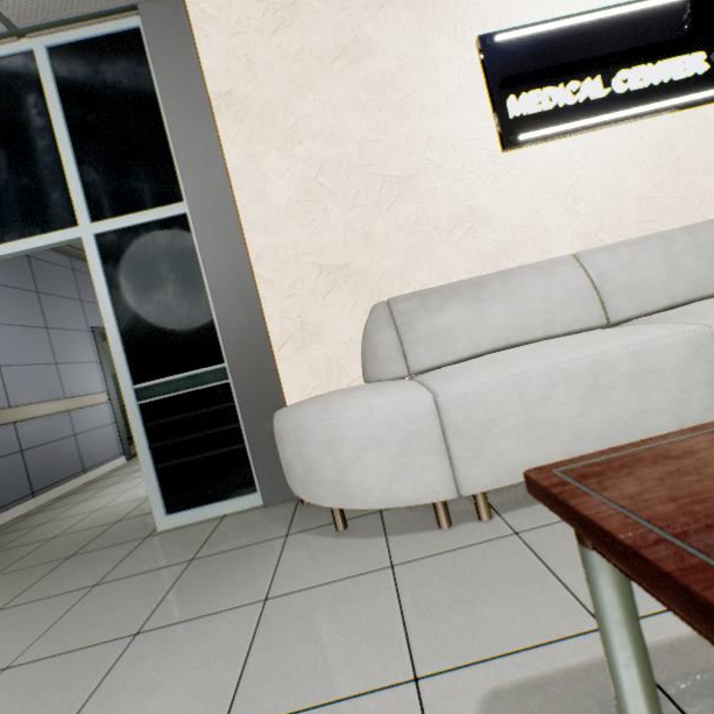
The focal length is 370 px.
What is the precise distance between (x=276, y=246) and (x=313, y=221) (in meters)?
0.29

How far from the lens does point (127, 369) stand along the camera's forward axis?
2.45 metres

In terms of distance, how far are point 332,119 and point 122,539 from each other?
3073mm

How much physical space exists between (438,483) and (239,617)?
90 centimetres

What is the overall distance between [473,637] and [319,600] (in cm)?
57

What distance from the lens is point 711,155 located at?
2.48 m

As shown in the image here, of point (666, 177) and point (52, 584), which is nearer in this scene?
point (52, 584)

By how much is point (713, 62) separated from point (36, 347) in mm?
7013

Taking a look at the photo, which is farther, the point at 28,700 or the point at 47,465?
the point at 47,465

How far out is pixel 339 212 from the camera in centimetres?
242

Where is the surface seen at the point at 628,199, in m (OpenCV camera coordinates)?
(1.81, -1.05, 2.47)

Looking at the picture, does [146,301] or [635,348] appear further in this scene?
[146,301]

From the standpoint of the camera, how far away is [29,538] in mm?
3023

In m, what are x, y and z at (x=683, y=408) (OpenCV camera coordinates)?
(1.37, 0.21, 1.56)

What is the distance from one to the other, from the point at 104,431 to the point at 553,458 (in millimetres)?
6121

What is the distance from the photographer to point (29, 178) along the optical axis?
2.44m

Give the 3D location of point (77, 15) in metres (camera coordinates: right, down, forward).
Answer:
(-1.75, -2.13, 2.32)

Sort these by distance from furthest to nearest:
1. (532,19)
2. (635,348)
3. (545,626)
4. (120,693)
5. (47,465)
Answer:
(47,465) > (532,19) > (635,348) > (120,693) > (545,626)

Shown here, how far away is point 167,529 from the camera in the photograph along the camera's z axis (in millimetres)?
2459

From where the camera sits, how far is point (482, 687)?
89 centimetres

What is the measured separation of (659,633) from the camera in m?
0.91

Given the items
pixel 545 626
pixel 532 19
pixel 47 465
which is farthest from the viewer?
pixel 47 465

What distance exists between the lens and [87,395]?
17.5 feet
